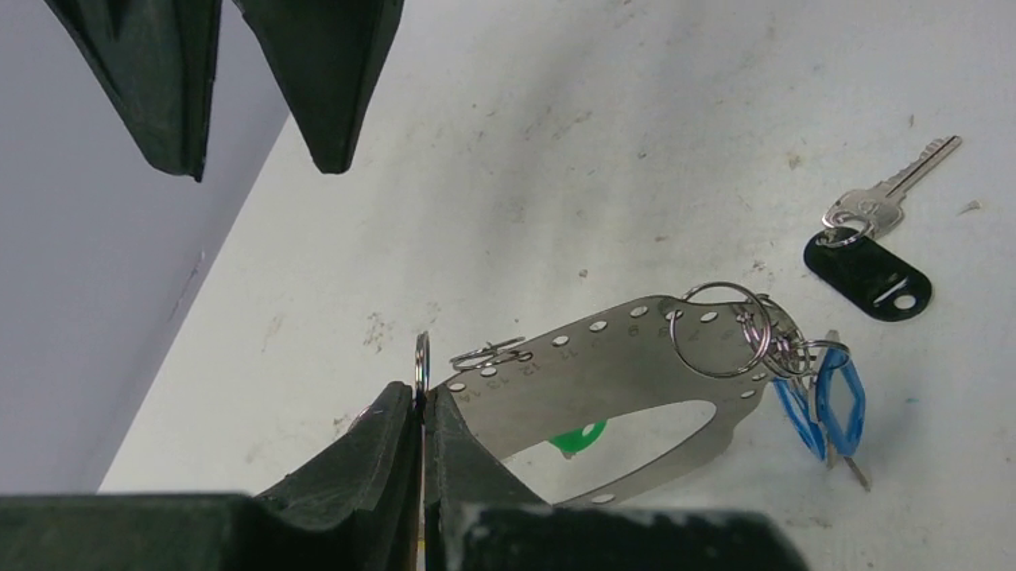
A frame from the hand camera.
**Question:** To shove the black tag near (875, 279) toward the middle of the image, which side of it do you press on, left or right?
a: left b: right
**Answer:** b: right

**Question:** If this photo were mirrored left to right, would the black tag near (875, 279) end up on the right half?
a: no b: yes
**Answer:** a: no

